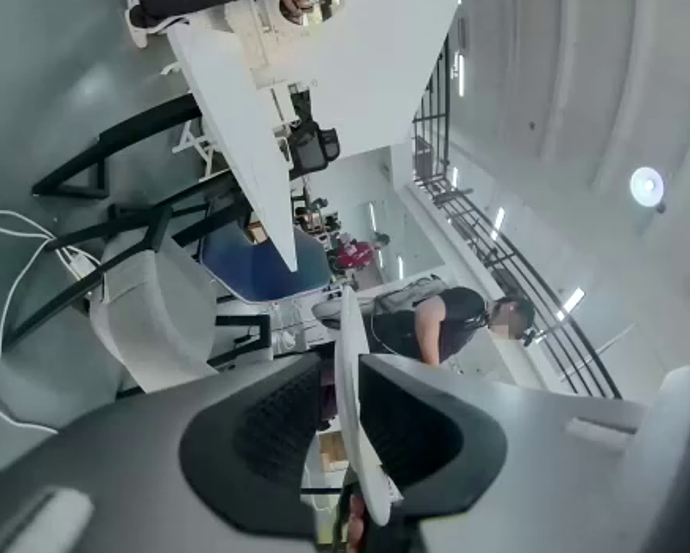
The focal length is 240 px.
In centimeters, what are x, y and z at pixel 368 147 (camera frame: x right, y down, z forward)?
(28.5, -151.8, 256.0)

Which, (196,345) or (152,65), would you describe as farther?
(152,65)

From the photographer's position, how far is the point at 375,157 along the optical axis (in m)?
5.188

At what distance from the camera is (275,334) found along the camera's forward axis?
2.340 meters

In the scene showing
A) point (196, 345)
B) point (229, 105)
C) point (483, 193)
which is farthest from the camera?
point (483, 193)

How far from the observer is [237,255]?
3.413 feet

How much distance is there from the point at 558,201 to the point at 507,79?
9.867ft

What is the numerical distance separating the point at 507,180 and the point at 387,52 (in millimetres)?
4721

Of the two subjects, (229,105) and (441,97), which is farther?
(441,97)

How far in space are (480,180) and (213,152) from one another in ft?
20.826

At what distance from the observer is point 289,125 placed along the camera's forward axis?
171.5 centimetres

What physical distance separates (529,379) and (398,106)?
346.3cm

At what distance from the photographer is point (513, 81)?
355.8cm

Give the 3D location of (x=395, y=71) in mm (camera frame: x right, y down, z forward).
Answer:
(535, -2094, 1905)

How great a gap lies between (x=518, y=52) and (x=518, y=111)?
1327 millimetres

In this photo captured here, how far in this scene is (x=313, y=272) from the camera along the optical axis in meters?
1.129

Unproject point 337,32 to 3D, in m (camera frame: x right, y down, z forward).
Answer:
(-0.071, -2.171, 1.488)

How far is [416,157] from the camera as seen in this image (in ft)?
14.761

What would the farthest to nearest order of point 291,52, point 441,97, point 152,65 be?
1. point 441,97
2. point 291,52
3. point 152,65

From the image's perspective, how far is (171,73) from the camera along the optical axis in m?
1.130

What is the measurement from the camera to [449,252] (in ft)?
11.703

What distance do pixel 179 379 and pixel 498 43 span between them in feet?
23.797

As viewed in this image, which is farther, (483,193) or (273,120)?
(483,193)
